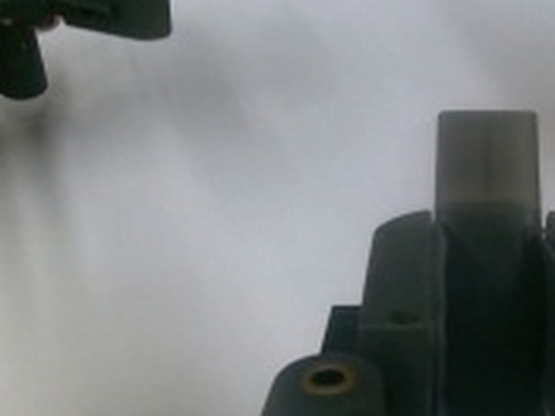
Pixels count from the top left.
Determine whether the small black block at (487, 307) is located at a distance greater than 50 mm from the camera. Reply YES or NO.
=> YES
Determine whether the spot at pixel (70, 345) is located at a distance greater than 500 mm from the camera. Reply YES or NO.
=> NO
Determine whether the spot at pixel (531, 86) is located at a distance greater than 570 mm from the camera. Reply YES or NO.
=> NO
